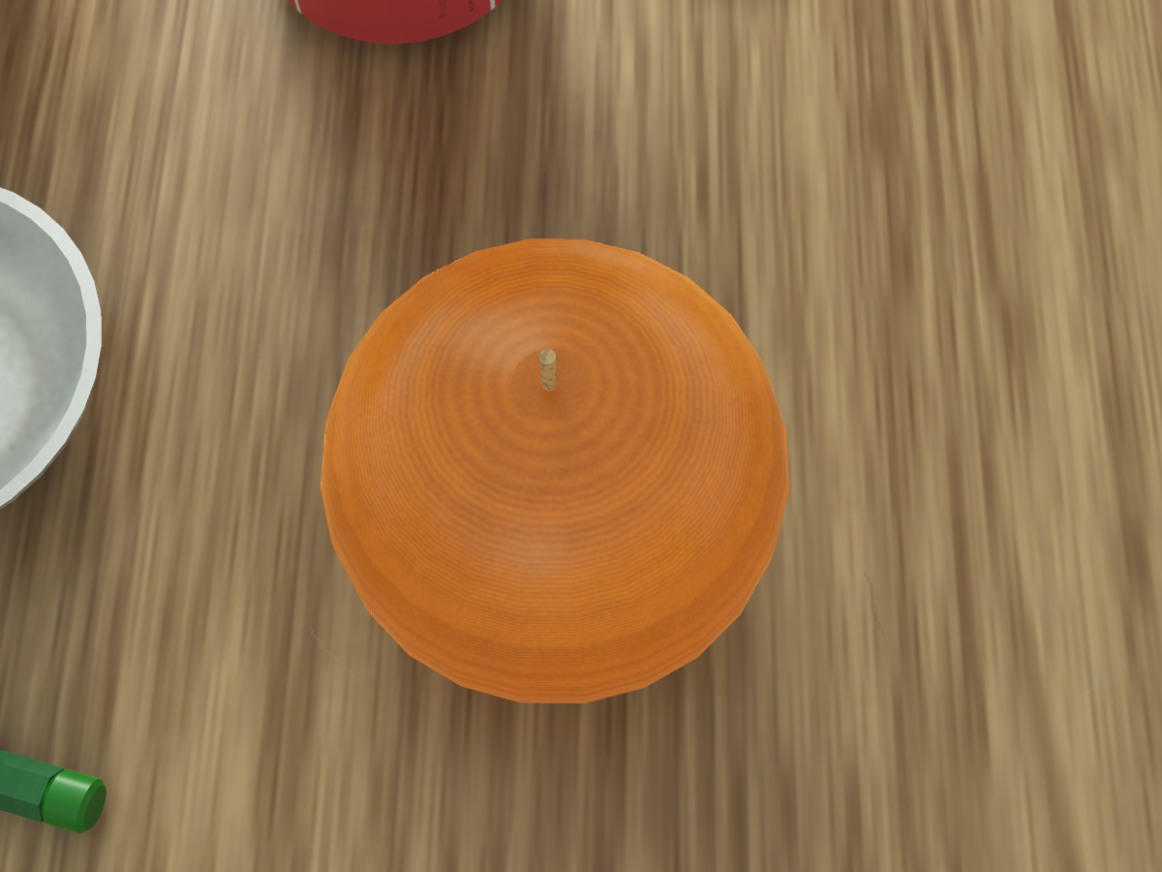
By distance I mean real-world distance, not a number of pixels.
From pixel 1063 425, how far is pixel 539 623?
13.8 centimetres

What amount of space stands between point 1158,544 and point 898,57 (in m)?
0.128

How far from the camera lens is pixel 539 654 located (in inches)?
9.20

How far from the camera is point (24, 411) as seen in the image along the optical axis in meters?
0.306

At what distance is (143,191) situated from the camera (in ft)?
1.086

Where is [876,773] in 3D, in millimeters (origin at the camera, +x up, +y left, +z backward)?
(-66, -58, -281)

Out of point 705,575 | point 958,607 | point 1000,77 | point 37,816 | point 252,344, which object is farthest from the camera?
point 1000,77

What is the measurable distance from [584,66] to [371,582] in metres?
0.155

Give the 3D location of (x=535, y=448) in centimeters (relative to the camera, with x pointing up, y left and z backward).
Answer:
(-0.2, 0.7, -22.5)

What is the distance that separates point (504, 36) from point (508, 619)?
17.1cm

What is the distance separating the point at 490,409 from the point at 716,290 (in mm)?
107

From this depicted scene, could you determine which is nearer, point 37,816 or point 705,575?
point 705,575

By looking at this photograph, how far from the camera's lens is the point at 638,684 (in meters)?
0.250

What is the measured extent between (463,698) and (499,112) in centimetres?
13.7

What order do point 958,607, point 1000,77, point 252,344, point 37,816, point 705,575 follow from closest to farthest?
point 705,575 < point 37,816 < point 958,607 < point 252,344 < point 1000,77

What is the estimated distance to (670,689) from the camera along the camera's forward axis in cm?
28.8

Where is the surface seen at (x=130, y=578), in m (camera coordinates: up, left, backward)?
(-0.029, 0.093, -0.297)

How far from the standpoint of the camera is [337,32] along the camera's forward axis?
339 mm

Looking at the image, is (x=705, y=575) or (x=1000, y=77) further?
(x=1000, y=77)

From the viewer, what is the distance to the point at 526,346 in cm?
23.0

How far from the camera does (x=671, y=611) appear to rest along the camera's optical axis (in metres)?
0.234

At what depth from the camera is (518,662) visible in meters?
0.235

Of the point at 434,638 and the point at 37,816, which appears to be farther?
the point at 37,816
